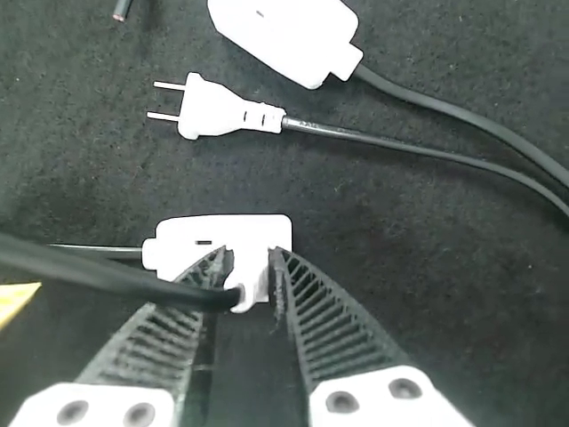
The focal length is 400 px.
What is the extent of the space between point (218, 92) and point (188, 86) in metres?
0.011

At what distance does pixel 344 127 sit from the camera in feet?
0.504

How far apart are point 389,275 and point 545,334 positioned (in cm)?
5.8

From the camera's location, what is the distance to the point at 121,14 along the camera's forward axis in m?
0.157

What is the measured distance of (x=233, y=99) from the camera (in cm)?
15.0

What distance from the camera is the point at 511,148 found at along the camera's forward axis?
14.4cm

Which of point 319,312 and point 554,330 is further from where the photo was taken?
point 554,330

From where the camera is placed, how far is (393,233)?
0.150 metres

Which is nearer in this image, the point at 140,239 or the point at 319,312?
the point at 319,312

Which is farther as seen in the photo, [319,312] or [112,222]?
[112,222]

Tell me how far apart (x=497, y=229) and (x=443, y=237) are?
0.063 feet

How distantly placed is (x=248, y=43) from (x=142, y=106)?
5.0cm

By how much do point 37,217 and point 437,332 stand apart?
0.163 metres

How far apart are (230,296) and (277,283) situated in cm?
1.5

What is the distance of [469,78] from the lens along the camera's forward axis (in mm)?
149

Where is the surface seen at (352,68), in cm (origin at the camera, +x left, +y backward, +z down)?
(-2.1, -14.3, -5.2)

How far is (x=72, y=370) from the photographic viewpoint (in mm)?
161

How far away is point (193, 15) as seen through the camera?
0.158 metres

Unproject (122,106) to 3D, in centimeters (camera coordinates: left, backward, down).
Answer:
(6.8, -16.0, -4.3)

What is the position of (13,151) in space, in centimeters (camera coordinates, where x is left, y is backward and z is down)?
(11.4, -16.4, -2.5)

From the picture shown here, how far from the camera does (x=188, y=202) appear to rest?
0.159 metres
